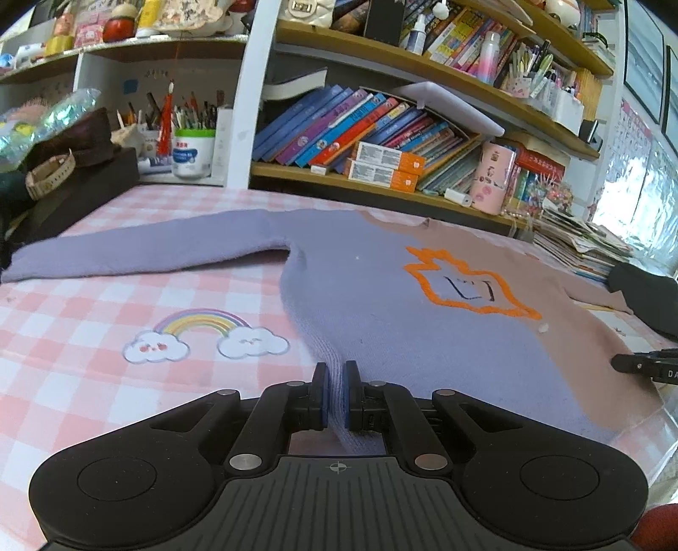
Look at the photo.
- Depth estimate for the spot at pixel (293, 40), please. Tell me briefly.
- Roughly 48.3 cm from the viewpoint.
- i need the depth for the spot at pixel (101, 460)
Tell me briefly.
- 4.9 cm.
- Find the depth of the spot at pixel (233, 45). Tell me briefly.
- Around 47.4 cm.
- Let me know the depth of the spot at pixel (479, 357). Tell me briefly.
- Its depth is about 20.6 cm.
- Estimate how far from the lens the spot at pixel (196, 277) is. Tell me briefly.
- Maybe 24.9 cm.
